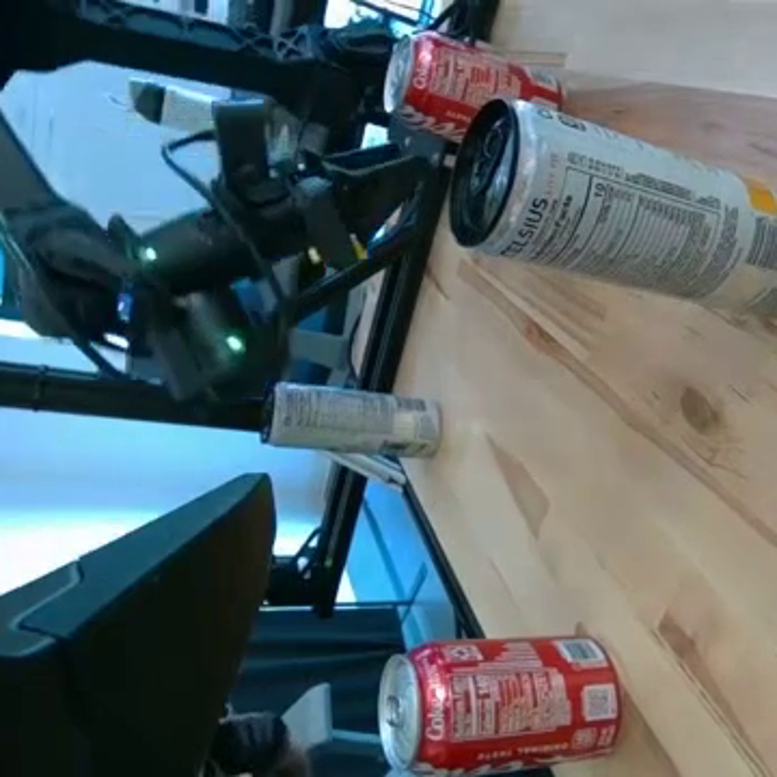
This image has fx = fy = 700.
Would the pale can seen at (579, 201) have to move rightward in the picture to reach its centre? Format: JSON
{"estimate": "no"}
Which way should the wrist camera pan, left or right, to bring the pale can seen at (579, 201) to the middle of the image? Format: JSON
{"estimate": "right"}
